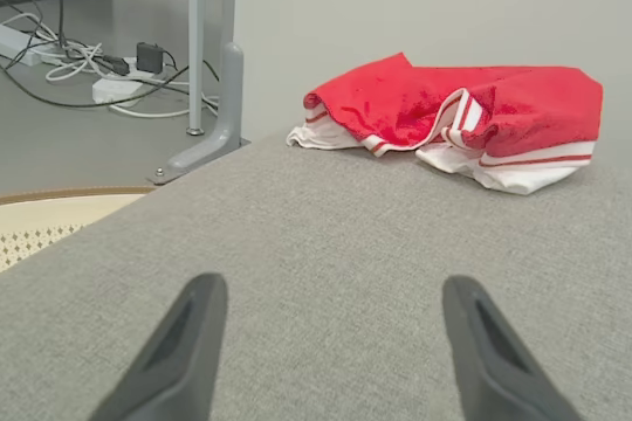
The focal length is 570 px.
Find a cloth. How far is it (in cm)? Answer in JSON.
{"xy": [497, 122], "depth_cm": 35.4}
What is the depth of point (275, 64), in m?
0.962
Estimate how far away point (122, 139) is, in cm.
130.1
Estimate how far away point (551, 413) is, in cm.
7.6
